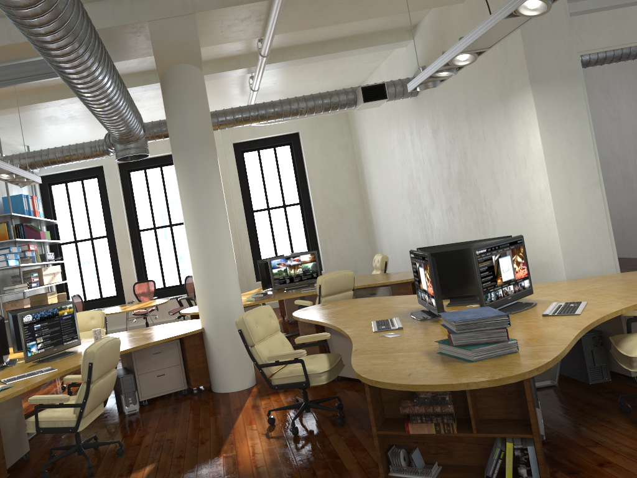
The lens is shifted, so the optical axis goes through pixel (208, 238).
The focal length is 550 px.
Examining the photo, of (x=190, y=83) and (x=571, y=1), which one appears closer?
(x=190, y=83)

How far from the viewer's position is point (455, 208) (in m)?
8.16

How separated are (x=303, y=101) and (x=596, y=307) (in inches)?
221

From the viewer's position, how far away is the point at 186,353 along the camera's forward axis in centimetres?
627

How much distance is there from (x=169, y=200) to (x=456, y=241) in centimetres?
1258

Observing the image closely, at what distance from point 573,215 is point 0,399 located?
19.4 feet

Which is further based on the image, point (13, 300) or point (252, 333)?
point (13, 300)

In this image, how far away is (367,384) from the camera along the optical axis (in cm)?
328

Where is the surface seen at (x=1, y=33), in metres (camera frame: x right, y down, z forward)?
(-2.22, -2.20, 5.93)

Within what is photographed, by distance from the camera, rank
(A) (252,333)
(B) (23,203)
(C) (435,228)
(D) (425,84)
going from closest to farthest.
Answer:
(A) (252,333) < (D) (425,84) < (C) (435,228) < (B) (23,203)

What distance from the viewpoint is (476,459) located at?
3.24 metres

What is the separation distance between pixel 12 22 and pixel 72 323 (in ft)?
11.1

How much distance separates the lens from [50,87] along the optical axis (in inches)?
331

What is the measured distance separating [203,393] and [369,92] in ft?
17.1

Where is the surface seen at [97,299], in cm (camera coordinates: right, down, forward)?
(-263, 143, 1310)

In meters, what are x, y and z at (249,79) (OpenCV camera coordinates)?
(0.73, -2.82, 9.78)

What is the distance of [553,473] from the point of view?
10.5ft

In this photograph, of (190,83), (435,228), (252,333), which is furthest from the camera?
(435,228)

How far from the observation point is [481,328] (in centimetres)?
318

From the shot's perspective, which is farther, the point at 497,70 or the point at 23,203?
the point at 23,203

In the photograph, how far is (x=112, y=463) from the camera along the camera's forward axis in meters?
4.57

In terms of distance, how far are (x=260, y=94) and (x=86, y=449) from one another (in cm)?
801

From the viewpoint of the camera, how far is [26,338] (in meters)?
5.60
